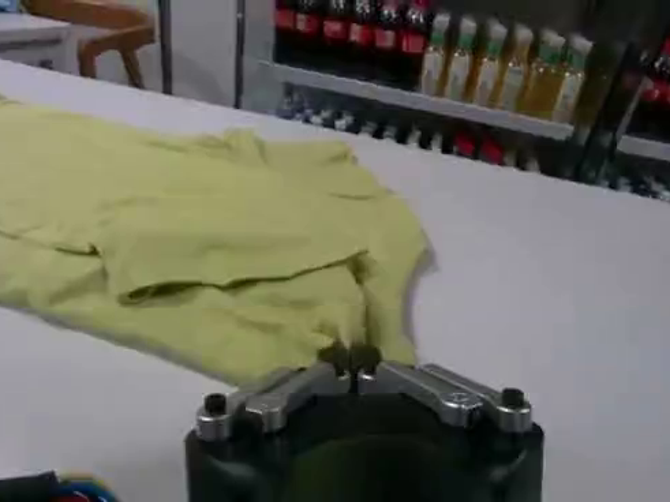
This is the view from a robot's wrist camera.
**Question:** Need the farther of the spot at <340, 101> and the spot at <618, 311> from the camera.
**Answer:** The spot at <340, 101> sits farther back.

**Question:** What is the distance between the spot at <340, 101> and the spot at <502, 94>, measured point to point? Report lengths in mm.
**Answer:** Looks like 540 mm.

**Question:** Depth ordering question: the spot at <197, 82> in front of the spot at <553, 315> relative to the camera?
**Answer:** no

